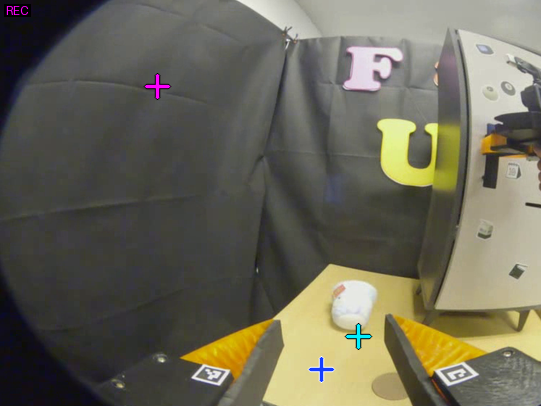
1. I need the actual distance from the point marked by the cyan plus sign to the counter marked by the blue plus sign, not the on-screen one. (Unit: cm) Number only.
16.6
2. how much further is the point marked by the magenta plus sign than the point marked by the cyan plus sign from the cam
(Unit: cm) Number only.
10.1
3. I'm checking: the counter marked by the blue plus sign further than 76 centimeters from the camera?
No
